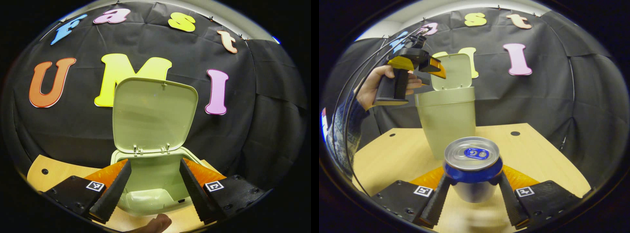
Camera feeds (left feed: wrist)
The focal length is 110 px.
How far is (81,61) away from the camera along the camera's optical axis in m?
0.318

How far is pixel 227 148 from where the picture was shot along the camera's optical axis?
0.568 metres

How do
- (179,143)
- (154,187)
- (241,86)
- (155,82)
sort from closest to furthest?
(155,82) → (179,143) → (154,187) → (241,86)

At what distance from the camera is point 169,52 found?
434 mm

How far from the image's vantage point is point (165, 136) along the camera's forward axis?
248mm

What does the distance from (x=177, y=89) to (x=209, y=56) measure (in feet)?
1.940

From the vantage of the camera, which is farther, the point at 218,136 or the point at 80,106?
the point at 218,136

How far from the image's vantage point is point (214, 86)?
0.478 m

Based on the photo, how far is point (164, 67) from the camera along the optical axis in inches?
17.56

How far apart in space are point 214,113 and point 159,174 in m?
0.437

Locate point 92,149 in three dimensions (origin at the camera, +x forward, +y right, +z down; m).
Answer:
(0.393, -0.297, 0.169)

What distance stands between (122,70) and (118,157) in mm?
390

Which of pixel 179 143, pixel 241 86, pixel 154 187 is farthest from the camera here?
pixel 241 86

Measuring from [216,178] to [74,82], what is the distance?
551 millimetres

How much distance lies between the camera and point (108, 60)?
0.366m

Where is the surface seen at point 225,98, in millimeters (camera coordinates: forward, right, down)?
(511, 417, -125)

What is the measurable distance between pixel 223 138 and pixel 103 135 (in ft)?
2.297

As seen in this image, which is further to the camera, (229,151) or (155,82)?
(229,151)

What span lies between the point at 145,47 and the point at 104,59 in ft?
0.683

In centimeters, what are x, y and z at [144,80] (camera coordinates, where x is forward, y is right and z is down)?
(18.3, -2.2, -7.8)

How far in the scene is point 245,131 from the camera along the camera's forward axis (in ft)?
1.698

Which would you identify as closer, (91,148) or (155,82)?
(155,82)

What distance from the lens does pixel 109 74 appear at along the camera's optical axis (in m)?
0.382
